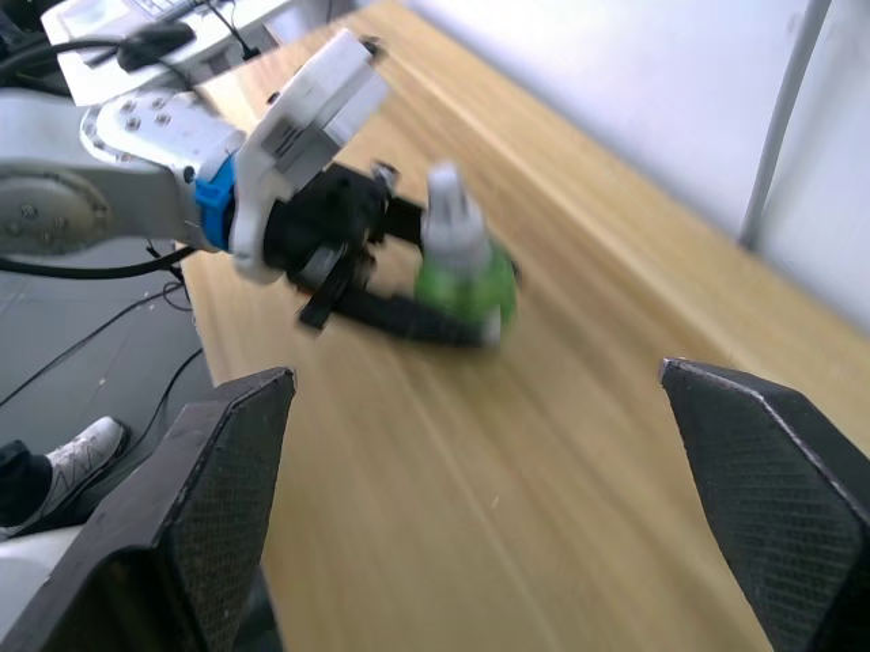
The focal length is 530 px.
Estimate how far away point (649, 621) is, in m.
0.195
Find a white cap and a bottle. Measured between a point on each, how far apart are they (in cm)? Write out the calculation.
White cap: at (454, 234), depth ≈ 24.1 cm
Bottle: at (466, 279), depth ≈ 25.1 cm
Gap across the image ≈ 2.0 cm
Depth gap = 25.1 - 24.1 = 1.0 cm
Straight-line distance = √(gap across the image² + depth gap²) = √(2.0² + 1.0²) = 2.2 cm
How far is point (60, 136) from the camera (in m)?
0.235
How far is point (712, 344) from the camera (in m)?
0.254
